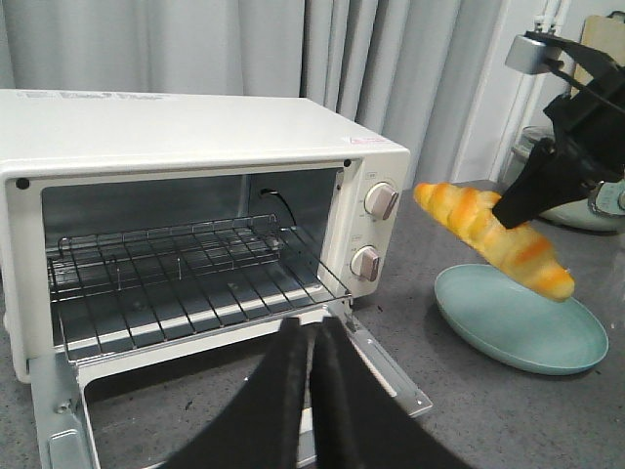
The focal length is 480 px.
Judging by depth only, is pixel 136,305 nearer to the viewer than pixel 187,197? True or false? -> True
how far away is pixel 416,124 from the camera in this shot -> 916 mm
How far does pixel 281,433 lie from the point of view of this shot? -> 64 mm
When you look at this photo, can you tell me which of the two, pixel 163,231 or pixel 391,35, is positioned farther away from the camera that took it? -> Pixel 391,35
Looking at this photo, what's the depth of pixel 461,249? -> 722 mm
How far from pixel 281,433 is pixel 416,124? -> 897 mm
